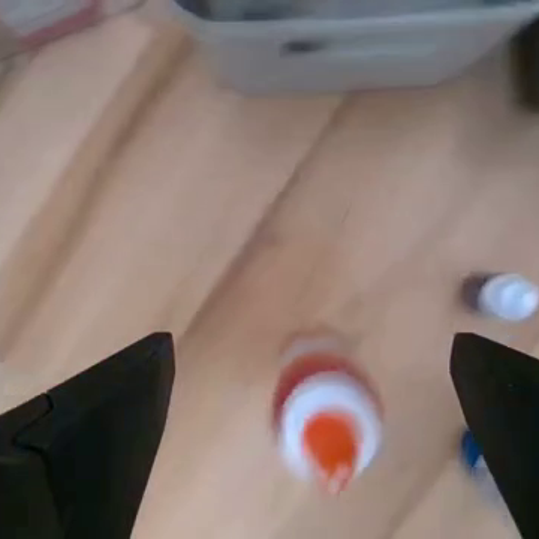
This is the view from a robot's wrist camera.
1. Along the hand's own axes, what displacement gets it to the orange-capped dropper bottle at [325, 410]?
Right 0.5 centimeters, then down 2.7 centimeters, then forward 1.8 centimeters
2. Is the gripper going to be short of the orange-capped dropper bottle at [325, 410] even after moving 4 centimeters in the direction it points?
No
